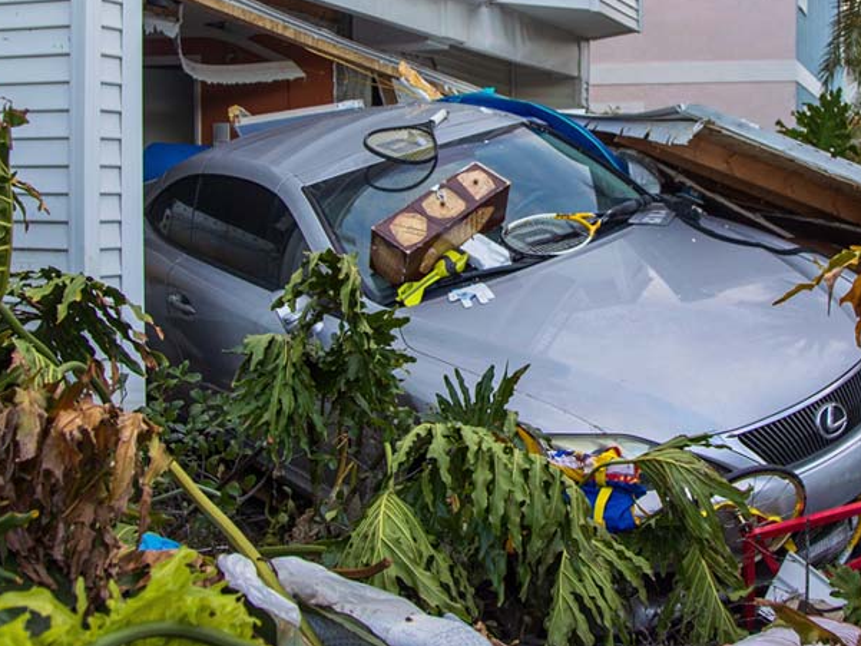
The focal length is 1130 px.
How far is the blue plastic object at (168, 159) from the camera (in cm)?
664.8
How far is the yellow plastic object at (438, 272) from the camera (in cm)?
466.8
